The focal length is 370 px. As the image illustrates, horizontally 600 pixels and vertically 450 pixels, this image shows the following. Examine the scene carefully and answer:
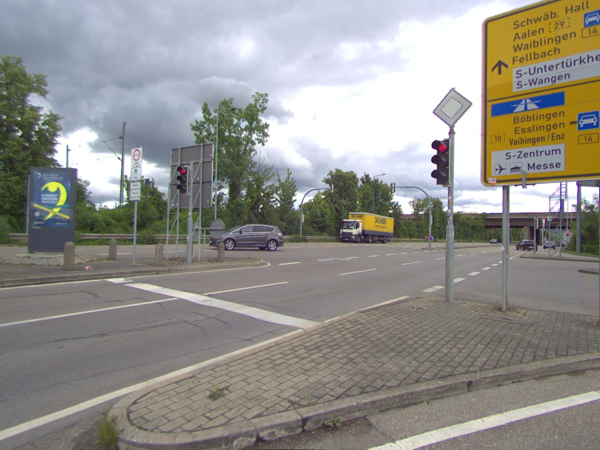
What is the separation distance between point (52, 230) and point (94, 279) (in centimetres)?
404

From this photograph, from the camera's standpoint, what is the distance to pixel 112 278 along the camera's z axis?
30.1ft

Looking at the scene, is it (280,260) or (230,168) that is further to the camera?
(230,168)

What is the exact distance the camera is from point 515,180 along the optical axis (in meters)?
7.12

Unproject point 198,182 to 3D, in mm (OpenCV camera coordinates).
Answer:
(-3887, -1561, 14022)

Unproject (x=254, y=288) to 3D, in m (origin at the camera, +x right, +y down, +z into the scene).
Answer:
(-1.08, 1.42, 8.61)

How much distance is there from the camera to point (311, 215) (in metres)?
51.3

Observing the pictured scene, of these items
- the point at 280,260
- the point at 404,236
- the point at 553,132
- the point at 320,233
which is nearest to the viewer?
the point at 553,132

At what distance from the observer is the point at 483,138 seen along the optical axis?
293 inches

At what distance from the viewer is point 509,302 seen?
8517mm

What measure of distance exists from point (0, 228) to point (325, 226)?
38332 mm

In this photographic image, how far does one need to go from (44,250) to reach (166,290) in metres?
6.52

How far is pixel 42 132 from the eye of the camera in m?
21.6

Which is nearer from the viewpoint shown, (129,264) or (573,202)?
(129,264)

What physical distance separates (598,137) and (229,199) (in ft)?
111

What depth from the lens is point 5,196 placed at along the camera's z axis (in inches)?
770

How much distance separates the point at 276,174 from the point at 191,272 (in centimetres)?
3511

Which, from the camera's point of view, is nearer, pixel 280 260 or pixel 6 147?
pixel 280 260

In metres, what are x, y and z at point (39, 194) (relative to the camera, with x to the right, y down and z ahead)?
(-8.27, -0.92, 11.51)

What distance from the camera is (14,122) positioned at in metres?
20.0

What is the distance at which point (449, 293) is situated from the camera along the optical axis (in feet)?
30.7

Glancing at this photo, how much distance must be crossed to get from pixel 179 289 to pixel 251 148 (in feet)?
98.6

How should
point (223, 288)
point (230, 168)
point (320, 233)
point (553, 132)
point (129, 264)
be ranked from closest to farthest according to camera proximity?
point (553, 132), point (223, 288), point (129, 264), point (230, 168), point (320, 233)
